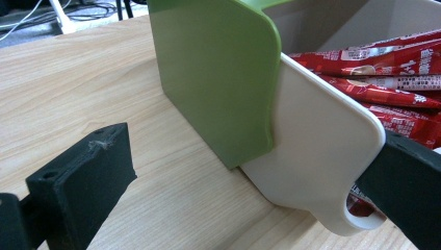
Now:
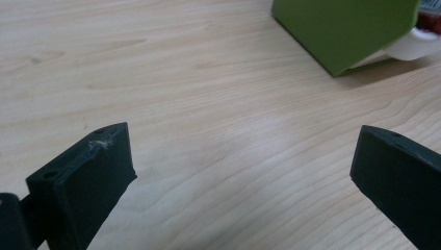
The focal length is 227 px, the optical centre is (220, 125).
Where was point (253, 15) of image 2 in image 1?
[144, 96]
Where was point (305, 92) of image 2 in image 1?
[196, 201]
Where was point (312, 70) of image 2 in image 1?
[206, 163]
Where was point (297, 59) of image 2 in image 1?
[190, 152]
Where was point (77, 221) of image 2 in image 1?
on the gripper
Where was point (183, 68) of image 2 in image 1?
hidden
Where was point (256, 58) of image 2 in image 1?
[141, 163]
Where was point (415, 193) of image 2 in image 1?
on the gripper
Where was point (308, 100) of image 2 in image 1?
[199, 213]
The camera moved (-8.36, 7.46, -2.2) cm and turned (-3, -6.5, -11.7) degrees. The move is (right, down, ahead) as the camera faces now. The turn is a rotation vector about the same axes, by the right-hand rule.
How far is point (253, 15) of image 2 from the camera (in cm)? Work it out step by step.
Match in image 1: (144, 96)
Lens distortion: small
With the camera's turn undone = (144, 96) rotated by (3, 6.5, 11.7) degrees = (179, 73)
Parallax in x = 179 − 253 = -74 px
Pixels from centre = 179 − 220 = -41 px
Depth = (focal length × move right − pixels from centre × move ahead) / parallax = (227 × (-8.36) − (-41) × (-2.2)) / (-74) = (-1897.72 − 90.2) / (-74) = -1987.92 / (-74) = 26.9 cm
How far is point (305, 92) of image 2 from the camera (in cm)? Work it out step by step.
Match in image 1: (196, 201)
Lens distortion: small
With the camera's turn undone = (196, 201) rotated by (3, 6.5, 11.7) degrees = (209, 184)
Parallax in x = 209 − 305 = -96 px
Pixels from centre = 209 − 220 = -11 px
Depth = (focal length × move right − pixels from centre × move ahead) / parallax = (227 × (-8.36) − (-11) × (-2.2)) / (-96) = (-1897.72 − 24.2) / (-96) = -1921.92 / (-96) = 20.0 cm
